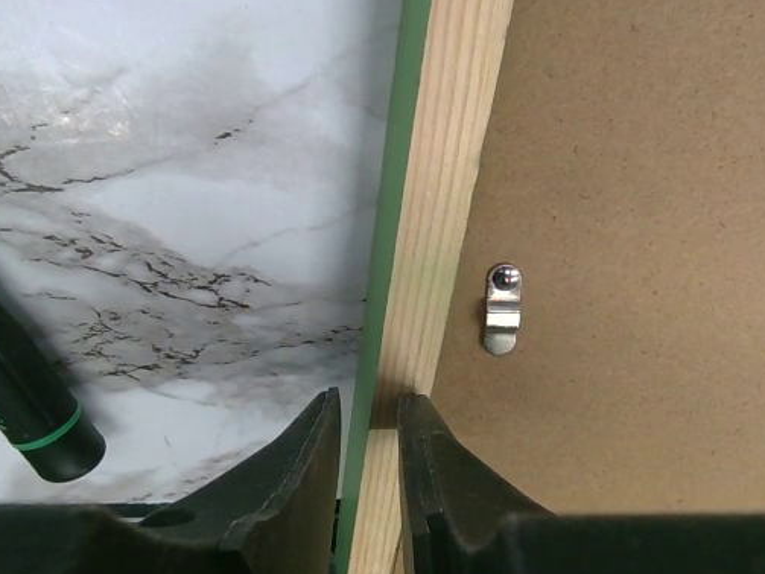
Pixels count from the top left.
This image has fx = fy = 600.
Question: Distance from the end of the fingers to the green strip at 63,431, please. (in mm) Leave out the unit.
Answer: 73

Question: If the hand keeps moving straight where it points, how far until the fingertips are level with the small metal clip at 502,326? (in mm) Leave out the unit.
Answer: 29

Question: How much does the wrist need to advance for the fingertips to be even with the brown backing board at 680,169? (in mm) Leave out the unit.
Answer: 50

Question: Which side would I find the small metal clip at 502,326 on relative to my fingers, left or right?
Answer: right

